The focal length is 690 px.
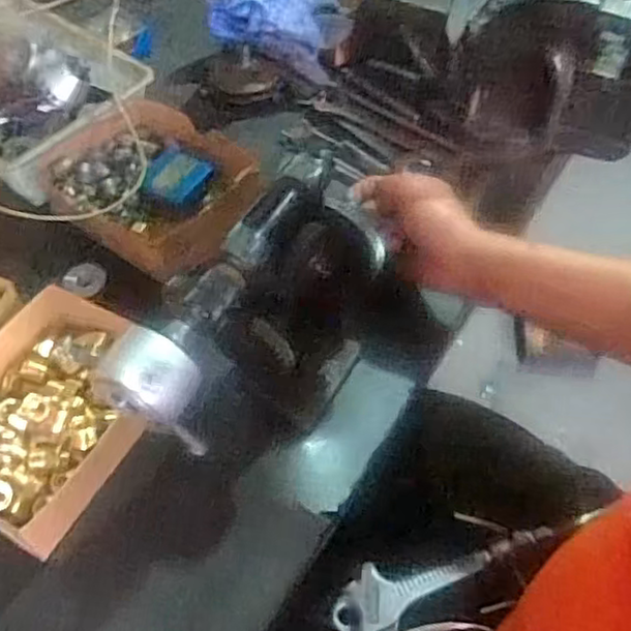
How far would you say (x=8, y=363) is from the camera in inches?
19.25

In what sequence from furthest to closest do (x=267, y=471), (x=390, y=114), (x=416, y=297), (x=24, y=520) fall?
1. (x=390, y=114)
2. (x=416, y=297)
3. (x=267, y=471)
4. (x=24, y=520)

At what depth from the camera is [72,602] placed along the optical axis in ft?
1.444

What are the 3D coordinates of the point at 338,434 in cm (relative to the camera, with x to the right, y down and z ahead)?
(1.4, 8.5, 50.6)

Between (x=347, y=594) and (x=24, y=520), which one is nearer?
(x=24, y=520)

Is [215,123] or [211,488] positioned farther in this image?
[215,123]

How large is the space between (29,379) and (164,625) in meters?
0.195

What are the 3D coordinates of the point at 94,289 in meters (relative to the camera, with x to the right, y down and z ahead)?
(-0.189, -0.023, 0.572)

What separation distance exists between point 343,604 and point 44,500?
10.07 inches

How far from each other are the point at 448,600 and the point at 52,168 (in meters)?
0.492

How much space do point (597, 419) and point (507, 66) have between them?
76.7 centimetres

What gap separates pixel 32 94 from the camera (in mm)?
698

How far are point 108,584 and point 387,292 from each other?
0.969ft

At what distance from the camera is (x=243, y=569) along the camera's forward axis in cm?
46.2

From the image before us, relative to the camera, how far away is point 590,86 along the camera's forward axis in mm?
616

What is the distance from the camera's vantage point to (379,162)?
658 millimetres

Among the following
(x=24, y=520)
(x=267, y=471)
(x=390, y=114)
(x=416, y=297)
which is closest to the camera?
(x=24, y=520)

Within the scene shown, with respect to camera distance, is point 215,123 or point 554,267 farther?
point 215,123

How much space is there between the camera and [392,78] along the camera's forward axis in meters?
0.726

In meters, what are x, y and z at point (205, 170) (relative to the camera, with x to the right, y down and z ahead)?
(-0.100, -0.129, 0.604)

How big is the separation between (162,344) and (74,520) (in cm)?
18.7

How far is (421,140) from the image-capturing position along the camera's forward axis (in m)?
0.672

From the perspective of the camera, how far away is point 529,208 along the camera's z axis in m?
0.678
